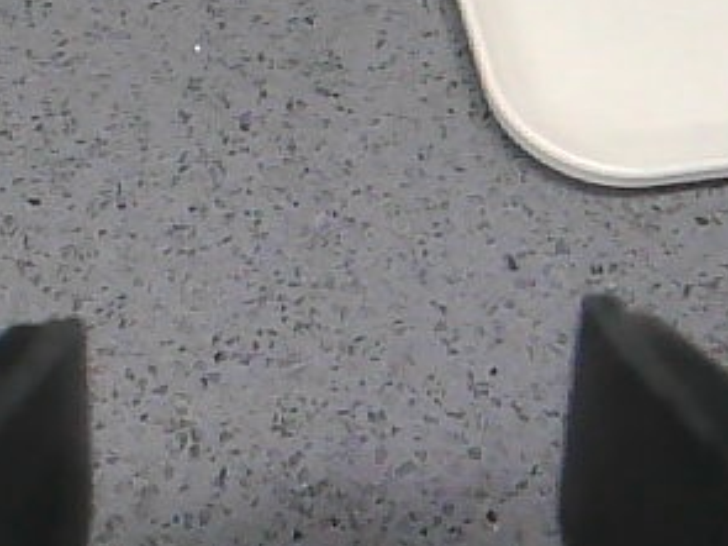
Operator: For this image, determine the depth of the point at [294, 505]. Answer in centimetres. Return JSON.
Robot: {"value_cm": 26.3}
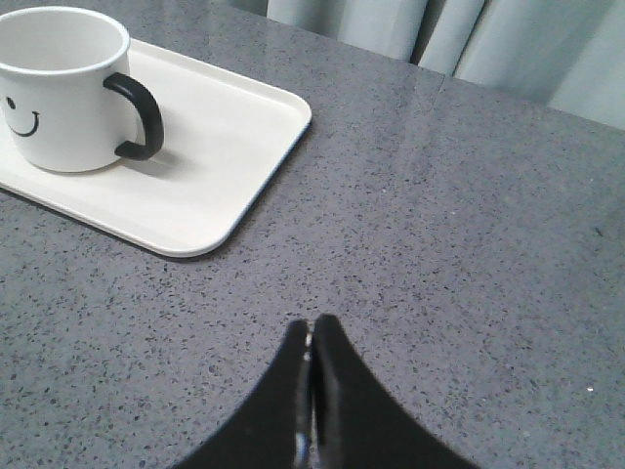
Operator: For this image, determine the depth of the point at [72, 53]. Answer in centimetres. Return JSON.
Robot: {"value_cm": 36.4}
